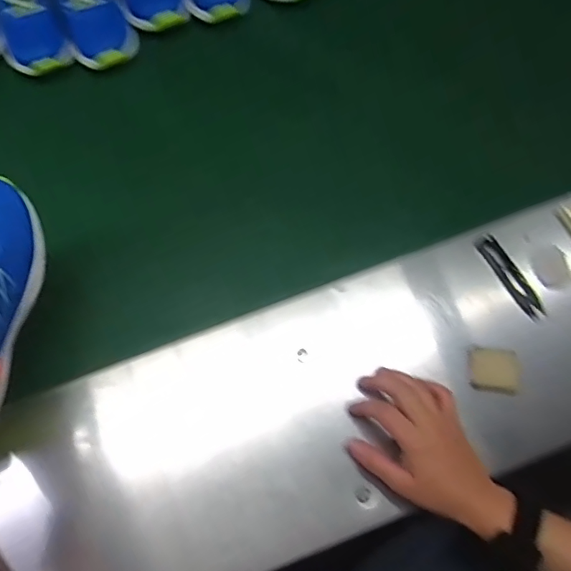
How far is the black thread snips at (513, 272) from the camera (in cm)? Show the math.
Edge pixels: (481, 237), (541, 318)
True size ≈ 11.0 cm
Size in pixels = √((541 − 481)² + (318 − 237)²) = 101 px
Focal length ≈ 490 px
Distance = focal length × true size ÷ size in pixels = 490 × 11.0 ÷ 101 = 53.4 cm
